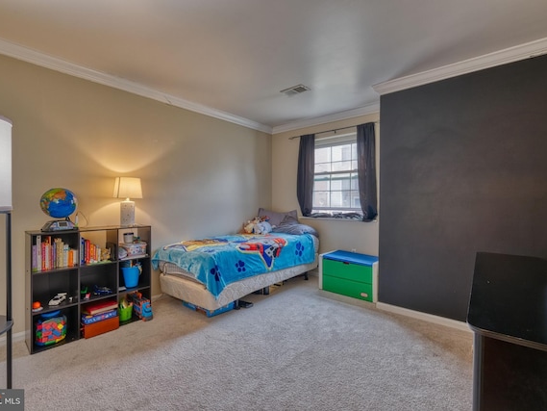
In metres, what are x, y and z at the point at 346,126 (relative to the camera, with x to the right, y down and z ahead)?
(1.08, -1.17, 4.09)

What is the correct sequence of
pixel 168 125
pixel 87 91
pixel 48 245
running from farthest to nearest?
1. pixel 168 125
2. pixel 87 91
3. pixel 48 245

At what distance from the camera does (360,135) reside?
389 centimetres

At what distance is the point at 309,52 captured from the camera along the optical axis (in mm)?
2398

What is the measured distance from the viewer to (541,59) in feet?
7.50

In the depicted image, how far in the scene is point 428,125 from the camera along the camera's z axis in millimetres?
2770

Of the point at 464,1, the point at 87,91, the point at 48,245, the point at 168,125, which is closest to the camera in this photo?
the point at 464,1

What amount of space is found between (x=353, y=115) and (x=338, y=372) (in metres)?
3.29

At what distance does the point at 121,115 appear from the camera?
2941 millimetres

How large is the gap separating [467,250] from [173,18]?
10.3 feet

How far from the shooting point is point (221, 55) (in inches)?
95.6

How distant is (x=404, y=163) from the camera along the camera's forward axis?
2933 mm

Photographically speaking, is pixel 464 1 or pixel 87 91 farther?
pixel 87 91

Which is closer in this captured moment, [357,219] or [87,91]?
[87,91]

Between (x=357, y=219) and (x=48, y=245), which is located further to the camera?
(x=357, y=219)

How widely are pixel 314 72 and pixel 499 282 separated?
7.69ft

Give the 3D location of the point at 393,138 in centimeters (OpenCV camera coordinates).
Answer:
(130, -73, 299)

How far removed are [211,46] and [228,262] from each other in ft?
6.56

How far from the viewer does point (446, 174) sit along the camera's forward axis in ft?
8.82

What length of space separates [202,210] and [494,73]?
3475mm

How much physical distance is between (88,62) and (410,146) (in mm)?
3274

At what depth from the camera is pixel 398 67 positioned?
268 cm

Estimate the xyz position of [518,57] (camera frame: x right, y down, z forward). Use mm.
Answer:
(2053, -1242, 2350)
